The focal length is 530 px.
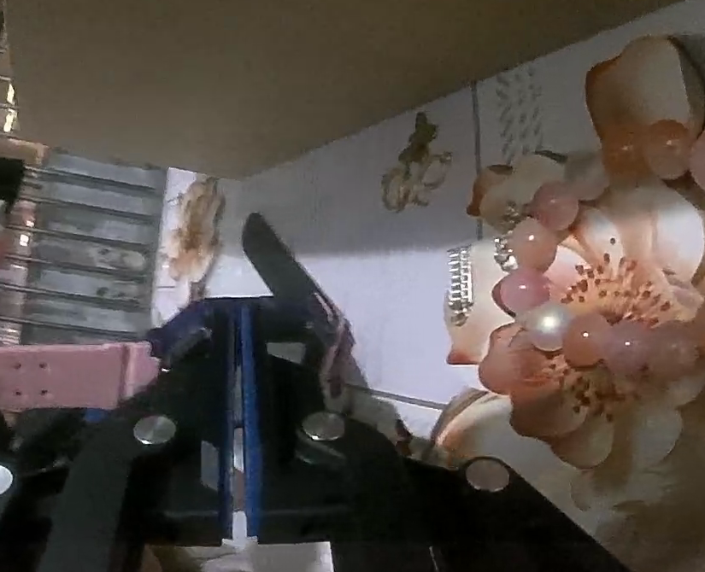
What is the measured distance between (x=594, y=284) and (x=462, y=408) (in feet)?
0.146

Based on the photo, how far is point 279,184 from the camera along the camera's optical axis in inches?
8.73

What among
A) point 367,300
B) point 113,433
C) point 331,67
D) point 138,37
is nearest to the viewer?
point 113,433

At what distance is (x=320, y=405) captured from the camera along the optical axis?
3.62 inches

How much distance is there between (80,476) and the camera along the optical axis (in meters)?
0.064

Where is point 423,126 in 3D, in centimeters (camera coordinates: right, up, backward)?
(2.1, 4.4, -14.4)

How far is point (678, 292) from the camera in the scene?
0.081 meters

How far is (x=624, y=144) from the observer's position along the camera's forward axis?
0.092m

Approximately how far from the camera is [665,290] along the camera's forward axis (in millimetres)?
84

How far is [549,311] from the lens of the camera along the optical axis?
9.8 centimetres

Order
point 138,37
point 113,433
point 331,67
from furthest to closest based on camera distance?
1. point 331,67
2. point 138,37
3. point 113,433

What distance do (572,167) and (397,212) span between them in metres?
0.061

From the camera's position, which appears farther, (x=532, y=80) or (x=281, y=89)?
(x=281, y=89)

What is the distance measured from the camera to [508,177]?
0.387ft

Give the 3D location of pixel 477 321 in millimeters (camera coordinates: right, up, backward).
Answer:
(30, -9, -124)

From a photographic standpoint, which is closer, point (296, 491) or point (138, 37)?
point (296, 491)

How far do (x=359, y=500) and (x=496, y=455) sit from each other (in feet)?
0.175

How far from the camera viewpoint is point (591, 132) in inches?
3.87

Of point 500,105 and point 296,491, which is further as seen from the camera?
point 500,105

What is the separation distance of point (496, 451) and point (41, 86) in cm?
15.2

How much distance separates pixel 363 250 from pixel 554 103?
0.078m

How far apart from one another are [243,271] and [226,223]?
1.60 inches

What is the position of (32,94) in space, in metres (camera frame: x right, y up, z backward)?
(-0.093, 0.055, -0.127)
